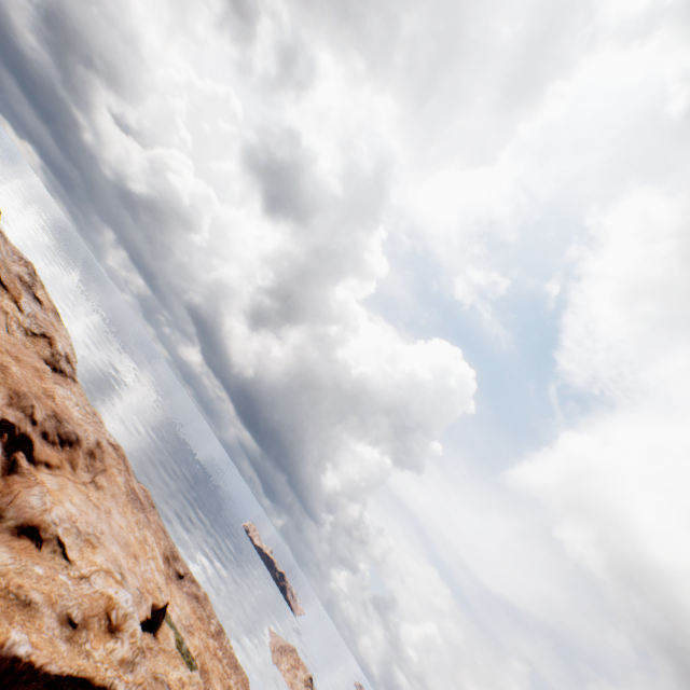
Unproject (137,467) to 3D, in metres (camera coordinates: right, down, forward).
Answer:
(-46.09, 27.18, 76.62)

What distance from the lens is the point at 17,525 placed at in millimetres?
19328

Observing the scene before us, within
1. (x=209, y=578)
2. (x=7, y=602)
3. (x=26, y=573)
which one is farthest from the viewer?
(x=209, y=578)

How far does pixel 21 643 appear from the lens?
14695 millimetres

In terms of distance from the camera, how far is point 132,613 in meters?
21.1

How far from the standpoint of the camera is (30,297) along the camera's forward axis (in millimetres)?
31812

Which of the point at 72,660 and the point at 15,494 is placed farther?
the point at 15,494

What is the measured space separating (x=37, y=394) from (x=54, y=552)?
10.2 meters

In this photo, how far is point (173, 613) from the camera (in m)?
34.8

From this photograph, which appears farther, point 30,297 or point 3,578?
point 30,297

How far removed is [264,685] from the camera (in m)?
70.1

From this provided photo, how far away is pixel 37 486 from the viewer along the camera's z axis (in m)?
21.4

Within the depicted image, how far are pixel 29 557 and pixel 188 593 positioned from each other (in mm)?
27135

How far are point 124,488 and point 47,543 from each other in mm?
12491

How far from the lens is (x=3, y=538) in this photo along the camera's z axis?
18.5 metres

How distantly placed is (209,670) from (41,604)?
94.5ft

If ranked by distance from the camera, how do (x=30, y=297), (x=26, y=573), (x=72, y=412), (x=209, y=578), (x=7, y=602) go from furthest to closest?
(x=209, y=578), (x=30, y=297), (x=72, y=412), (x=26, y=573), (x=7, y=602)

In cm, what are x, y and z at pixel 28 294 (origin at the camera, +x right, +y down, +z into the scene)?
(-2895, -459, 3156)

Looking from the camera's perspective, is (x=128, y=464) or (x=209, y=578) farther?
(x=209, y=578)

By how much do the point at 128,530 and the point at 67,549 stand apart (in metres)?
8.92

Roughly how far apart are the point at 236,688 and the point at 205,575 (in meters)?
42.9

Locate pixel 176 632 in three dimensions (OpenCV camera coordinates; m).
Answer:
(-16.09, 27.40, 32.91)

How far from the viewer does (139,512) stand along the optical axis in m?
34.0
